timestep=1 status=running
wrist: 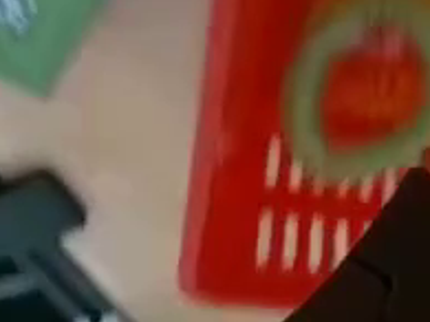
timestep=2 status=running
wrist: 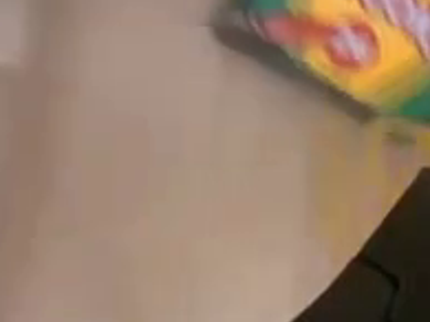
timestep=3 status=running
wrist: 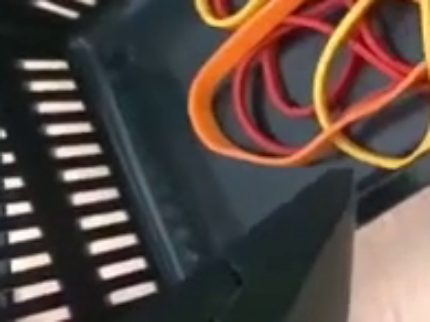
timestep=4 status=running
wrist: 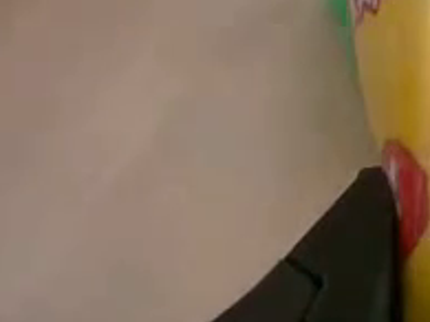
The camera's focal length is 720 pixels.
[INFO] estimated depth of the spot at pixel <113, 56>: 9.0 inches
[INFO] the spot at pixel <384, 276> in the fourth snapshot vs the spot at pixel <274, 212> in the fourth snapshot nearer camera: the spot at pixel <384, 276> in the fourth snapshot
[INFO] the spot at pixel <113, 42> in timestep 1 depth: 8.3 inches
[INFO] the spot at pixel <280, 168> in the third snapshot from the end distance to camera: 9.3 inches
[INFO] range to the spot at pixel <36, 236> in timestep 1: 10.5 inches
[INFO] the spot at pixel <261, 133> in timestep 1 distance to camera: 7.4 inches
